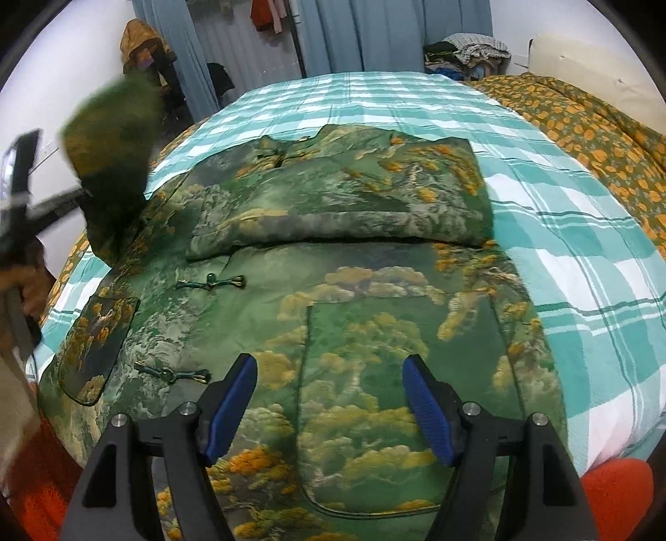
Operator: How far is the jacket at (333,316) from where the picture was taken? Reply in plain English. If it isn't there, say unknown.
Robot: It's about 17.6 cm away.
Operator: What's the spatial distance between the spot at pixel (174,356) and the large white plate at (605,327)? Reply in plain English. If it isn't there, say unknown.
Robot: unknown
